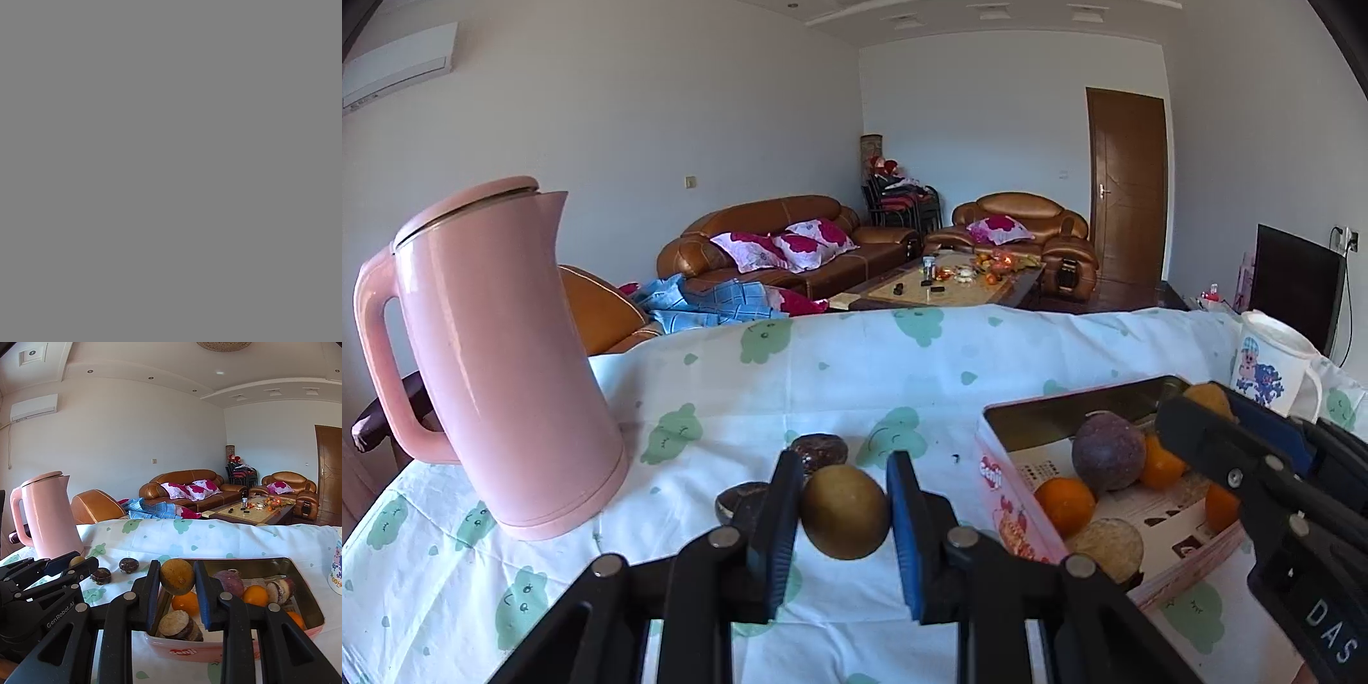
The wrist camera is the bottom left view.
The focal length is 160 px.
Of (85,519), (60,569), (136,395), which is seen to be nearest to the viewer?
(60,569)

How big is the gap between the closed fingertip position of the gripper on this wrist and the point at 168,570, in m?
0.02

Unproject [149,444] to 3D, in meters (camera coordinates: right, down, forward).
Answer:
(-0.394, -1.284, 2.821)

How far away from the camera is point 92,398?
1971 mm

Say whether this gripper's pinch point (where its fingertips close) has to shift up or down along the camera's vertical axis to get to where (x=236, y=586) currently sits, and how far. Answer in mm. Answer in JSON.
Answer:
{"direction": "down", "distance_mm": 49}

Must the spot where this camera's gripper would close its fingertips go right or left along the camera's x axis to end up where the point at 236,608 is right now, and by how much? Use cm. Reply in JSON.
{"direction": "right", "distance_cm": 2.5}

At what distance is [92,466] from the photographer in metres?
2.26

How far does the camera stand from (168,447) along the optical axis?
3090 millimetres

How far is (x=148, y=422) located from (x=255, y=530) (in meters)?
3.06

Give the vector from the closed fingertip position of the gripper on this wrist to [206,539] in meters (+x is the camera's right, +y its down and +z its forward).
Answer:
(0.068, 0.009, 0.200)

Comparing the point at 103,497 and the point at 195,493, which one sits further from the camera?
the point at 195,493

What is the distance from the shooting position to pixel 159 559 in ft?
1.09

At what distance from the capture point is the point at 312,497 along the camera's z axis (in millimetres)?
2145

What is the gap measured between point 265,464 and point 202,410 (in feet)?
7.02

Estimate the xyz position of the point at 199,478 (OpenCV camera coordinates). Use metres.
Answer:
(0.585, -0.702, 3.261)

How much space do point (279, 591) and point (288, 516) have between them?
200.6 centimetres

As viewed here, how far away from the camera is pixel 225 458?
4247 mm

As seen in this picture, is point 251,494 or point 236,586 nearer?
point 236,586

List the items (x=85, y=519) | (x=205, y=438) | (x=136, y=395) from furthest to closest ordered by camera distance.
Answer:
(x=205, y=438) > (x=136, y=395) > (x=85, y=519)

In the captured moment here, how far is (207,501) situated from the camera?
250.1 cm

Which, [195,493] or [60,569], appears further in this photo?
[195,493]

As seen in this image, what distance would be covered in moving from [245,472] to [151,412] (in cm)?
255.0

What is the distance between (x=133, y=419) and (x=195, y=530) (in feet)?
9.50

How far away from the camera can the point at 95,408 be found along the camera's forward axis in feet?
6.77

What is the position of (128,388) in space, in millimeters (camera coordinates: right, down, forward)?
(-816, -2352, 2306)

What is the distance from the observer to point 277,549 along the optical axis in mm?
259

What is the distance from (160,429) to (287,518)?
270.4cm
